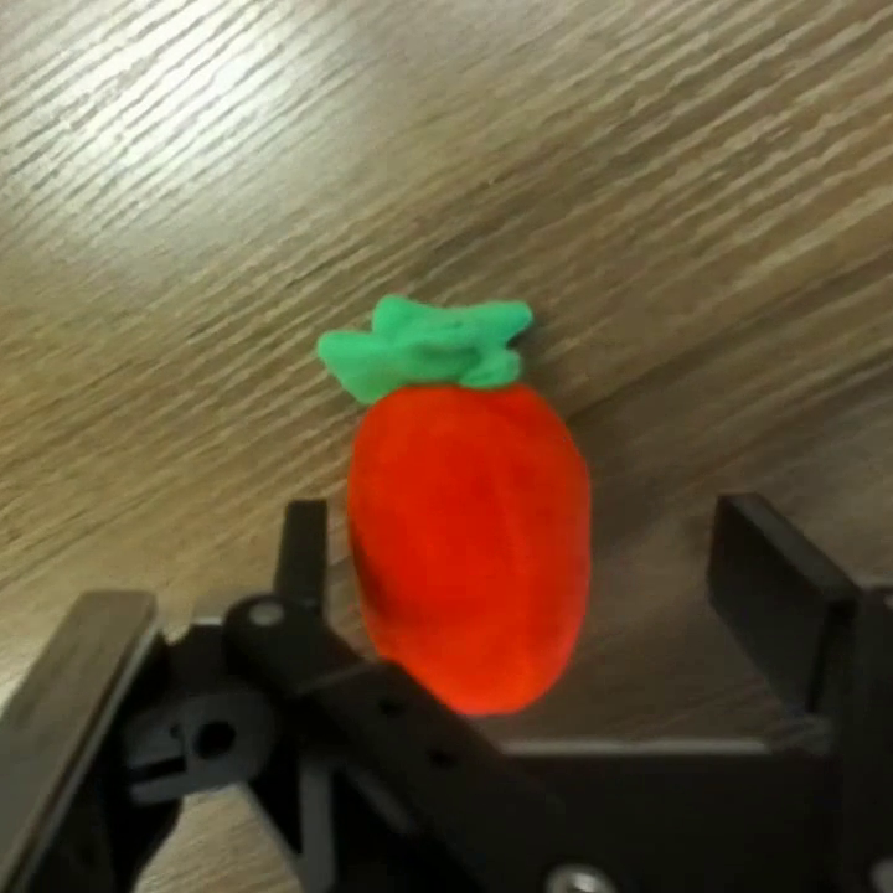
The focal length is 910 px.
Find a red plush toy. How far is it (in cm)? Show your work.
Pixel: (469, 497)
Edges: (435, 308), (503, 712)
Size in the image = √((503 - 435)² + (712 - 308)²) = 410 px
Actual size ≈ 7.4 cm
Depth = focal length · actual size / size in the image = 910 · 7.4 / 410 = 16.4 cm
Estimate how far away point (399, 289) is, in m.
0.18
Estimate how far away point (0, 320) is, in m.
0.19
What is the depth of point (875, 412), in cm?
16.8
